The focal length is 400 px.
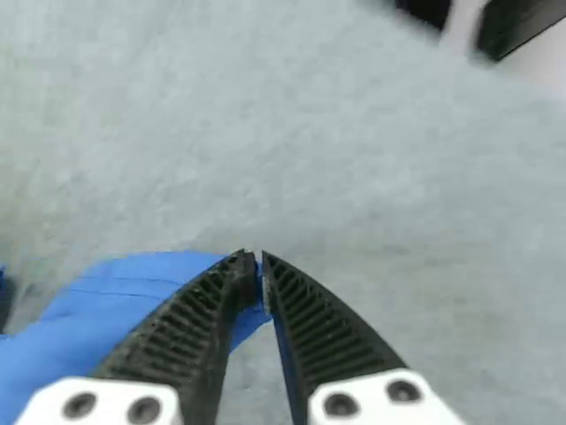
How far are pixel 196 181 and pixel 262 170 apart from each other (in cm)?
4.5

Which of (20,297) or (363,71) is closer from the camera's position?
(20,297)

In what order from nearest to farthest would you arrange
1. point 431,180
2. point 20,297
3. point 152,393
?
point 152,393 < point 20,297 < point 431,180

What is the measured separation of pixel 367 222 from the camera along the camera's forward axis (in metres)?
0.28

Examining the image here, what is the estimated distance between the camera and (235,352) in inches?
9.96

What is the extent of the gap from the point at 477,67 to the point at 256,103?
0.17 metres

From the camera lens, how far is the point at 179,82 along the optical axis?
0.911 ft

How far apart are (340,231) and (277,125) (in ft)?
0.28

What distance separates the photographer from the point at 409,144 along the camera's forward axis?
0.29 metres

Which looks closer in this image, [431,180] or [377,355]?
[377,355]

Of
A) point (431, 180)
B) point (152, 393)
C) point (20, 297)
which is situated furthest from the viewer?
point (431, 180)

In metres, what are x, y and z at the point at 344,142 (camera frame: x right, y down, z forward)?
(0.048, -0.045, 0.287)

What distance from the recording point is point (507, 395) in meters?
0.28

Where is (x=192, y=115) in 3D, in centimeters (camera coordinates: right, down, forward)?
(-5.9, -6.2, 27.6)

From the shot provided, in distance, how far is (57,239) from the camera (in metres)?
0.25

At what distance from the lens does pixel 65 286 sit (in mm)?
246

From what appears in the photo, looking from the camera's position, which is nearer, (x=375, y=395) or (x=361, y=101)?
(x=375, y=395)

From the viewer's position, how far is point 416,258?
282mm

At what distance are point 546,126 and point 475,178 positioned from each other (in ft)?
0.25

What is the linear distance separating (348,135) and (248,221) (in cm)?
9.4

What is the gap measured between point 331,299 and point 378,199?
187mm

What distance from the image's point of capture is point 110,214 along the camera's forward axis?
0.26 meters

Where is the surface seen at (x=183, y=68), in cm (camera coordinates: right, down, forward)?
(-6.5, -9.5, 27.9)
